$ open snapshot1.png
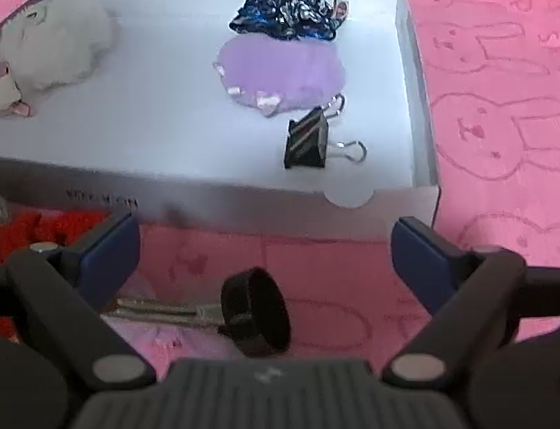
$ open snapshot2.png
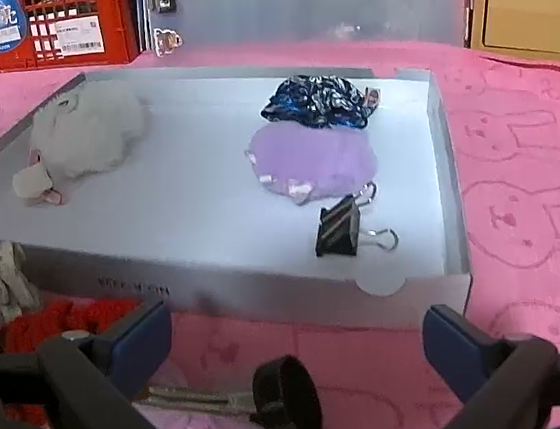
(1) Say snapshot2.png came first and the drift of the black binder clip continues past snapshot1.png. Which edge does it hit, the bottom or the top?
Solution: the top
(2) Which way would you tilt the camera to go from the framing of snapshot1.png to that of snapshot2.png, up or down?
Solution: up
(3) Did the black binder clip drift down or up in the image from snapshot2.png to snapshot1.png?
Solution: up
